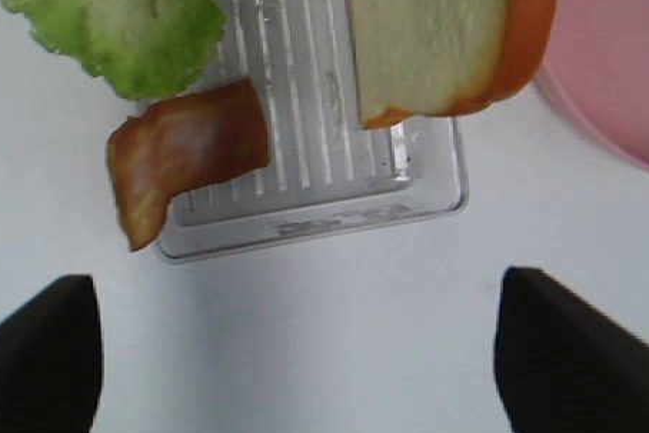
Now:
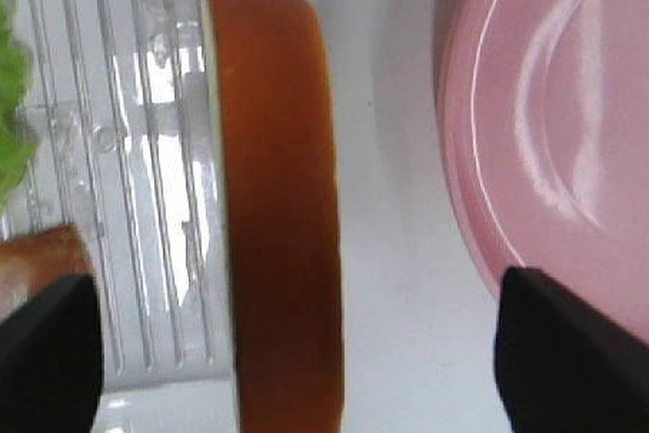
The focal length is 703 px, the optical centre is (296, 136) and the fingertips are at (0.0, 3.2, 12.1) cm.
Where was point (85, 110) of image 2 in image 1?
out of view
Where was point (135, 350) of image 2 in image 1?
[294, 174]
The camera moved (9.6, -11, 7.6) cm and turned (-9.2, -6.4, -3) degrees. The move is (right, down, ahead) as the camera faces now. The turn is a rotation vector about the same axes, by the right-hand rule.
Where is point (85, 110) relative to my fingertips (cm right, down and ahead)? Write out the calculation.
Match in image 1: out of view, so can't triangulate
Depth by eye ≈ 24.3 cm
Right of the camera = (x - centre x) * depth / focal length = (85 - 296) * 24.3 / 703 = -7.3 cm
Down from the camera = (y - centre y) * depth / focal length = (110 - 136) * 24.3 / 703 = -0.9 cm
From the fingertips = (right, down, depth) - fingertips = (-7.3, -0.9, 24.3) - (0.0, 3.2, 12.1) = (-7.3, -4.1, 12.2) cm
Would the fingertips close on that exact spot? no
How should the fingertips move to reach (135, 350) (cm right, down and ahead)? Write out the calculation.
Match in image 1: (294, 174)
Lens distortion: small
Without the rotation = (294, 174) rotated by (9.2, 6.4, 3) degrees = (374, 63)
Disparity in y = 63 - 350 = -287 px
Pixels from centre = 63 - 136 = -73 px
Depth = (focal length * move down - pixels from centre * move ahead) / disparity = (703 * (-11) - (-73) * 7.6) / (-287) = (-7733 - (-554.8)) / (-287) = -7178.2 / (-287) = 25.0 cm
Right of the camera = (x - centre x) * depth / focal length = (135 - 296) * 25.0 / 703 = -5.7 cm
Down from the camera = (y - centre y) * depth / focal length = (350 - 136) * 25.0 / 703 = 7.6 cm
From the fingertips = (right, down, depth) - fingertips = (-5.7, 7.6, 25.0) - (0.0, 3.2, 12.1) = (-5.7, 4.4, 12.9) cm
Would the fingertips close on that exact spot? no
